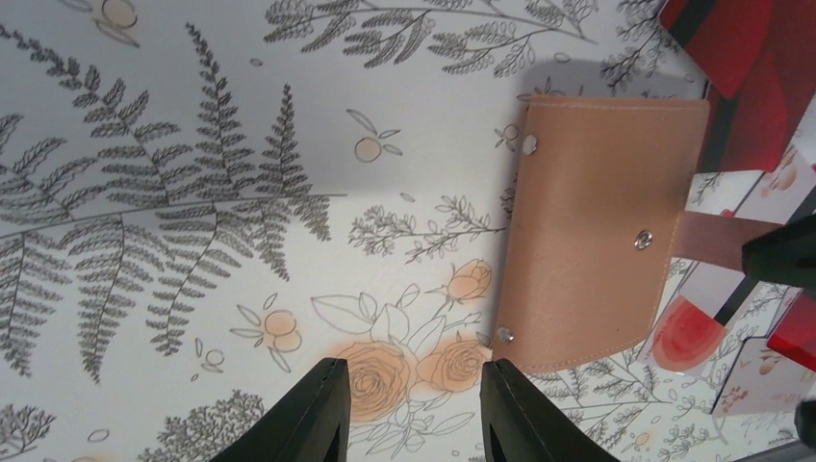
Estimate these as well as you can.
Would a leftward swipe starting at the pale VIP card at [769, 382], as seen by the camera, head toward the metal stud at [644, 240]? Yes
Suppose we store range-from-camera for the pale VIP card at [769, 382] and the metal stud. Which gets the minimum of the two ranges, the pale VIP card at [769, 382] or the metal stud? The metal stud
Were the two exactly the same model, which would appear tinier in this gripper's view, the metal stud or the pale VIP card at [769, 382]? The pale VIP card
If this photo were mirrored horizontally, on which side of the gripper would the metal stud appear, right or left? Left
If something struck the card holder at [607, 167] on its left as seen in the photo, would the card holder at [607, 167] move toward the edge or the middle of the frame? The edge
From the camera's perspective, if the gripper moves sideways to knock the tucked red card at [746, 38] aside, is the gripper side closest to the tucked red card at [746, 38] its right or left? Right
